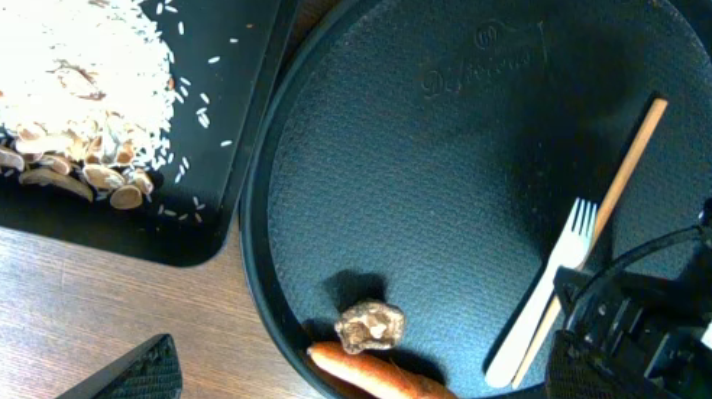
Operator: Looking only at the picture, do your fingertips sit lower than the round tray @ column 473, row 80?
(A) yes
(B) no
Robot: A
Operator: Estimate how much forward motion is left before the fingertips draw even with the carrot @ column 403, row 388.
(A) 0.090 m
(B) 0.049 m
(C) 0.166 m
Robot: C
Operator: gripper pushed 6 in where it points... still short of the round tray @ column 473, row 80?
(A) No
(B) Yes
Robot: B
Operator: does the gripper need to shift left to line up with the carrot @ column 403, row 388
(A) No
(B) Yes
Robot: A
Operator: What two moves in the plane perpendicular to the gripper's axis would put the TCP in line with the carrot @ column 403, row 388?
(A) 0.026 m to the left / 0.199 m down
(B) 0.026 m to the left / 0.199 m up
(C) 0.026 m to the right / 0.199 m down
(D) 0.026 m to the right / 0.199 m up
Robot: C
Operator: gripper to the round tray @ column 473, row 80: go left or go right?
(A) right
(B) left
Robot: A
